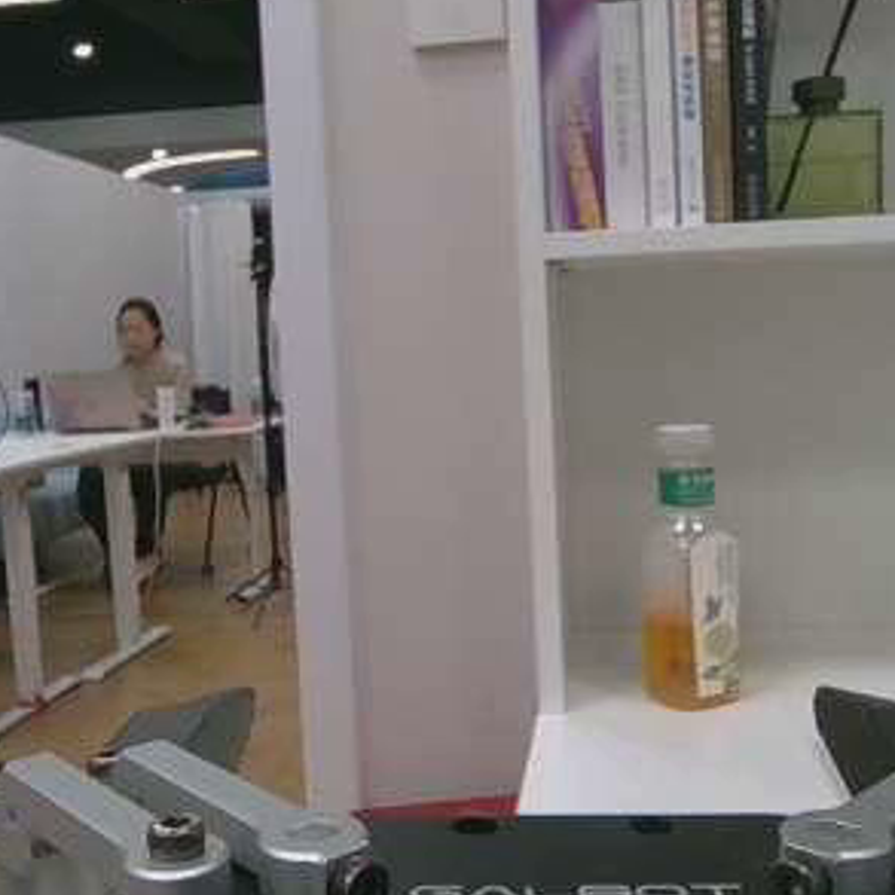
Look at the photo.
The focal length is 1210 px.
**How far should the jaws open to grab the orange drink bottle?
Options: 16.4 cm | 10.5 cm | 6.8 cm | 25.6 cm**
6.8 cm

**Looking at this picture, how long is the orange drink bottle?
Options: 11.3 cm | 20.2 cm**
20.2 cm

